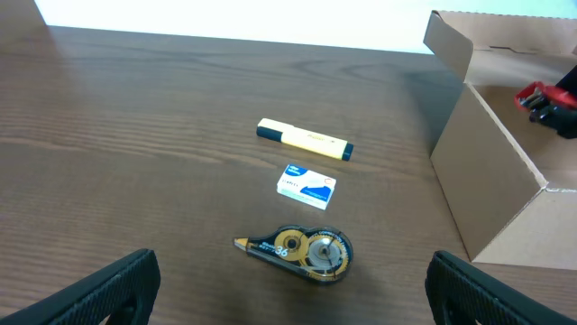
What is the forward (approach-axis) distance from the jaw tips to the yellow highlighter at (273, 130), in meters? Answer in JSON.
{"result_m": 0.261}
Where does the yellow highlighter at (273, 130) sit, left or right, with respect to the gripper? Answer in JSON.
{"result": "left"}
